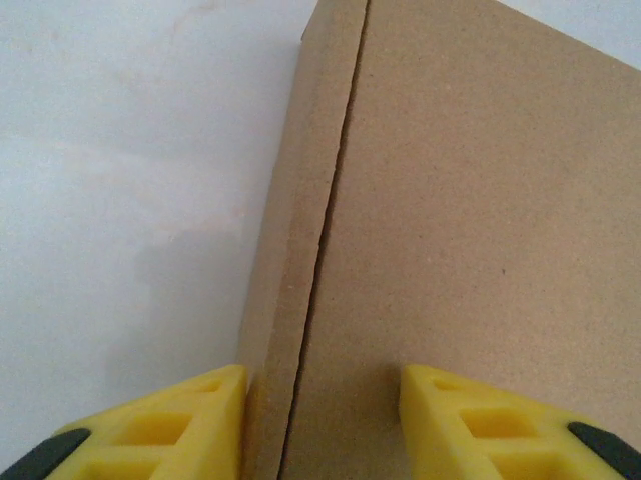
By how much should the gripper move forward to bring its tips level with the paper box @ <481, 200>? About 1.1 inches
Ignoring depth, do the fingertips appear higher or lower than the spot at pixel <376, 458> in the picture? Higher
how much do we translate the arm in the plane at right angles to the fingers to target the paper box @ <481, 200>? Right: 1.6 inches; up: 1.4 inches
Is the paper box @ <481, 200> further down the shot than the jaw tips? No
